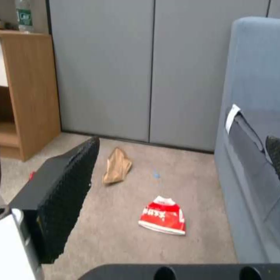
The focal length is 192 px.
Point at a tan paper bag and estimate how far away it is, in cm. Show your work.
Location: (117, 165)
Edge pixels: (105, 185), (125, 153)
Apparent span = √((125 - 105)² + (185 - 153)²) = 38 px
Actual span ≈ 18.0 cm
Depth = focal length × actual span / apparent span = 192 × 18.0 / 38 = 90.9 cm
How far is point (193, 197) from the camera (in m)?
0.86
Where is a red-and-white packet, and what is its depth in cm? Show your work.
Location: (162, 215)
Edge pixels: (142, 210), (185, 219)
Apparent span = √((185 - 142)² + (219 - 210)²) = 44 px
Actual span ≈ 16.1 cm
Depth = focal length × actual span / apparent span = 192 × 16.1 / 44 = 70.3 cm
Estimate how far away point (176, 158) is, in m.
1.13
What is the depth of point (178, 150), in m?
1.21
